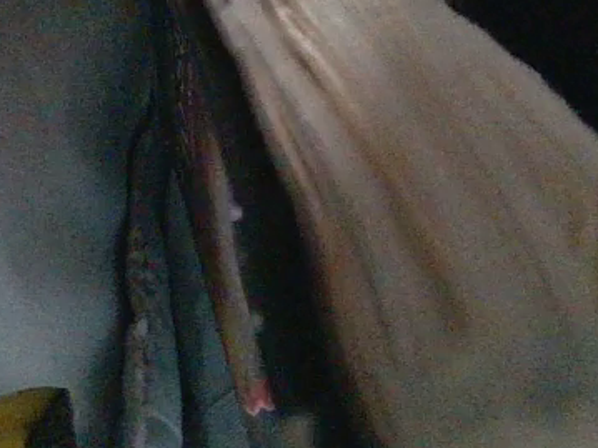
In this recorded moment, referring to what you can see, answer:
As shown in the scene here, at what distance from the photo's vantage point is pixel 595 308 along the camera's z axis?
0.197 ft

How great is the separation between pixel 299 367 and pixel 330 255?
0.010 m

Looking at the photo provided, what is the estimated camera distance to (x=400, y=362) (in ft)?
0.195

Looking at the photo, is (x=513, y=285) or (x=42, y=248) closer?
(x=513, y=285)

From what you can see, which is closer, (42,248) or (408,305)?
(408,305)

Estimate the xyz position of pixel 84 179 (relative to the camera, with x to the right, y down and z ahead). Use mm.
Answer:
(-51, -11, 149)

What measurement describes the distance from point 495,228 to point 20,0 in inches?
4.67

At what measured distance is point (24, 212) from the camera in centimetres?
13.8

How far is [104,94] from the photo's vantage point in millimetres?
152

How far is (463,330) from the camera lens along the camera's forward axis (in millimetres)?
59

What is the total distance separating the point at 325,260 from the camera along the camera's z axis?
0.200ft

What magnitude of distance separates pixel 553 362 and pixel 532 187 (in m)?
0.016

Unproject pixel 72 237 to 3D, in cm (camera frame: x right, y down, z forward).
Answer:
(-5.3, 0.3, 14.7)

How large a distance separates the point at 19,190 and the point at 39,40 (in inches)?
1.35

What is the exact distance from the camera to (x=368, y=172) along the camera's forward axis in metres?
0.062

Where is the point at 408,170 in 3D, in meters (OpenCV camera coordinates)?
(0.010, -0.005, 0.062)

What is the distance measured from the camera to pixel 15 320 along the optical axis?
138mm

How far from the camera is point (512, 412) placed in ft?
0.195

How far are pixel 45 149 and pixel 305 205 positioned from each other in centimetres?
10.0

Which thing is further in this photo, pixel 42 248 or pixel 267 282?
pixel 42 248
